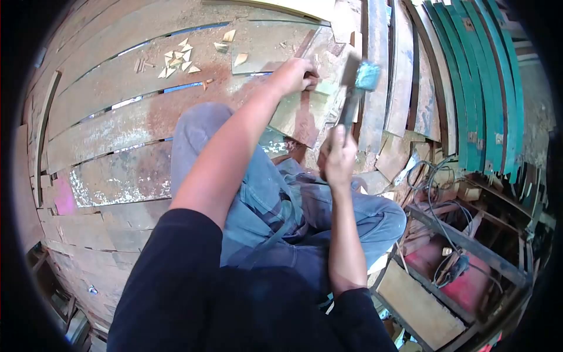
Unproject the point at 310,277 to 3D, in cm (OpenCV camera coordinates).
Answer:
(5.0, 23.8, 35.5)

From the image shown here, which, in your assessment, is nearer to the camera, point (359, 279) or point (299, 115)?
point (359, 279)

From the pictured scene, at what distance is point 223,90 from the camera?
17.08 inches

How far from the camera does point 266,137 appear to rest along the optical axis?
507 mm

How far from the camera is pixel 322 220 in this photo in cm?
47.0

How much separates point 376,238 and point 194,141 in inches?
18.13

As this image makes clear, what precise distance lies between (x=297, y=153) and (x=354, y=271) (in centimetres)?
36.3

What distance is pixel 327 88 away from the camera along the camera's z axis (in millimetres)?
404

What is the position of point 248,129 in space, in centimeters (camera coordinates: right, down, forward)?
(-5.3, -5.9, 23.3)

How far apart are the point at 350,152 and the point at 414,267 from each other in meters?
0.804

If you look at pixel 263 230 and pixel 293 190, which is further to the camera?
pixel 293 190

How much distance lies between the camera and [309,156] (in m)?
0.546

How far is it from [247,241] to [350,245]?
0.199 metres

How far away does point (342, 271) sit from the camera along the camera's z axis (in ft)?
1.005

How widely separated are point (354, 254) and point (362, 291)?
84mm

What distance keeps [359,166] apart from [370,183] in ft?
0.315

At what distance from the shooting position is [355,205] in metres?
0.433

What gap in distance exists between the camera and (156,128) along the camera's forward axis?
0.407 m

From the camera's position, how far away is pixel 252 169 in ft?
1.105

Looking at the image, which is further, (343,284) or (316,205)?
(316,205)

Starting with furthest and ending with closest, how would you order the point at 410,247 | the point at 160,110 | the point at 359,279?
the point at 410,247 → the point at 160,110 → the point at 359,279

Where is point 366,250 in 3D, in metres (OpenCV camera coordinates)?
(0.207, 0.204, 0.408)

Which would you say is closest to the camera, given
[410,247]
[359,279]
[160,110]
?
[359,279]
